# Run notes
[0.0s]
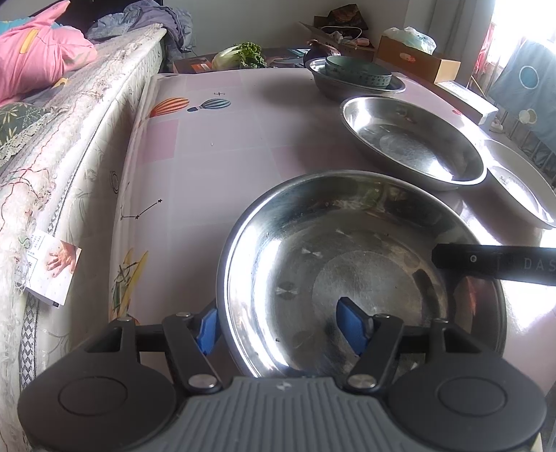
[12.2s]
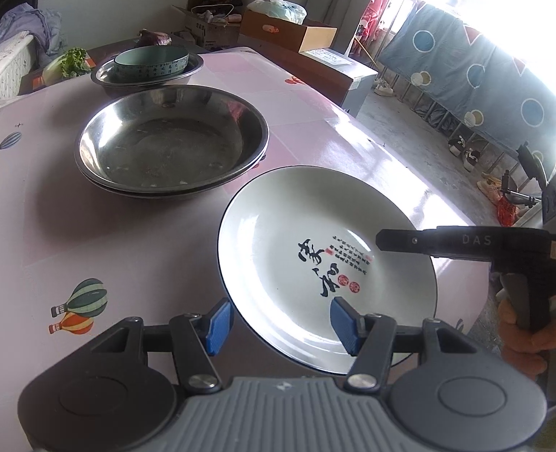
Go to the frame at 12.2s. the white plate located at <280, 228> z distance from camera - 0.213 m
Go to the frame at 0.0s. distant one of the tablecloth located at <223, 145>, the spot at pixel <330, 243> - the tablecloth located at <223, 145>
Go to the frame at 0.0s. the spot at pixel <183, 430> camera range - 0.041 m
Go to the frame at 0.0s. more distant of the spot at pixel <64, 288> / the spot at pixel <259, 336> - the spot at pixel <64, 288>
